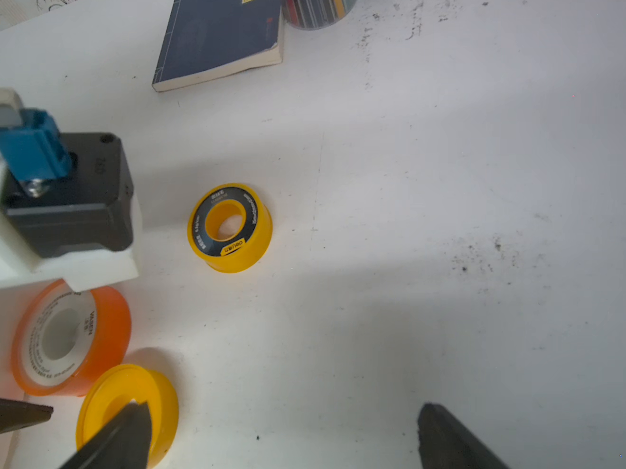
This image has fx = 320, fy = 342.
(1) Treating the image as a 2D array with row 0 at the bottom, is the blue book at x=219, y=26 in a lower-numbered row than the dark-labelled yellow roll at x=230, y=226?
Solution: no
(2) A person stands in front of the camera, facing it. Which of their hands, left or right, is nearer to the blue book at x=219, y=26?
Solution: right
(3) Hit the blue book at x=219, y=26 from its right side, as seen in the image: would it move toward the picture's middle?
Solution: no
